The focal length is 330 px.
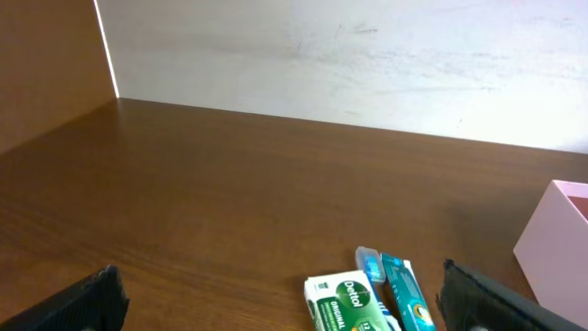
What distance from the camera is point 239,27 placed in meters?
0.596

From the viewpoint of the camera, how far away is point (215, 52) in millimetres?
632

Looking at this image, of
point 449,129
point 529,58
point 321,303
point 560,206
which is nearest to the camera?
point 321,303

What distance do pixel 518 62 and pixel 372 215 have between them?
359mm

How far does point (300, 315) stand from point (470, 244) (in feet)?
0.660

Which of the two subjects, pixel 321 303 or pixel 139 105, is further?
pixel 139 105

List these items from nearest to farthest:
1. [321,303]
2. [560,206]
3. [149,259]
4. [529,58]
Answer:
[321,303] → [560,206] → [149,259] → [529,58]

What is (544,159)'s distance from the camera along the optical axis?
1.710 ft

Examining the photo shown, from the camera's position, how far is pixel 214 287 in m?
0.304

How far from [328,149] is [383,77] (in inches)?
6.55

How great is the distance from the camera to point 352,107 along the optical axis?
2.031 feet

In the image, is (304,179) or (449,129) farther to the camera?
(449,129)

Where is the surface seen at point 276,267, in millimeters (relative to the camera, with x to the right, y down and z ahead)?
(-18, 102, 326)

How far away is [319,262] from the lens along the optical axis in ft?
1.088

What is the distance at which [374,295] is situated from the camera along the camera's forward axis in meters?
0.268

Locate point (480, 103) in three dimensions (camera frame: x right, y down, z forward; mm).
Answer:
(315, -105, 559)

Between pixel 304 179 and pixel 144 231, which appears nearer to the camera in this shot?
pixel 144 231

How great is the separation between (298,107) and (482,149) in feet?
1.089

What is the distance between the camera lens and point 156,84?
0.702m

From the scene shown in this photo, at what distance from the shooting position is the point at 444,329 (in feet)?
0.887

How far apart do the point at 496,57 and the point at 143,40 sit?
25.38 inches

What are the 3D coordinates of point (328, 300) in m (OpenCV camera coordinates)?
(0.028, 0.107, 0.261)

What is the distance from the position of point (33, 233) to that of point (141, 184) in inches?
5.19
